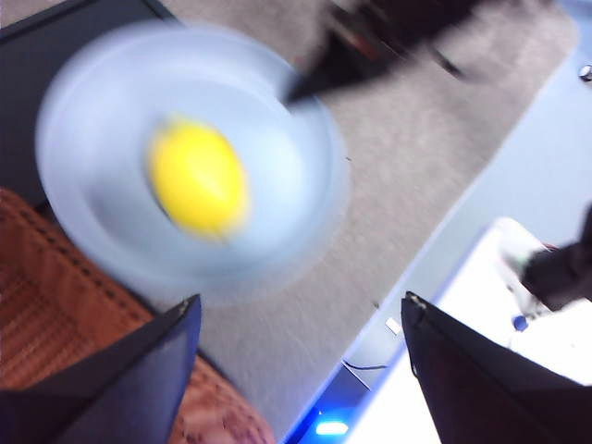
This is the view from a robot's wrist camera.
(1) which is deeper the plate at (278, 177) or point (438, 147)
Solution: Point (438, 147) is deeper.
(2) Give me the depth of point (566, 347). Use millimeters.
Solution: Point (566, 347) sits about 448 mm away.
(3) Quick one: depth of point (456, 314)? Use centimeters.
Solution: About 43.2 cm from the camera.
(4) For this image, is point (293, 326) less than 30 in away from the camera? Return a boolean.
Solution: True
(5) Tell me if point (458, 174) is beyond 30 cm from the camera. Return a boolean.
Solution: True
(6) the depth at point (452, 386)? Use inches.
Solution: I'd say 3.1 in.
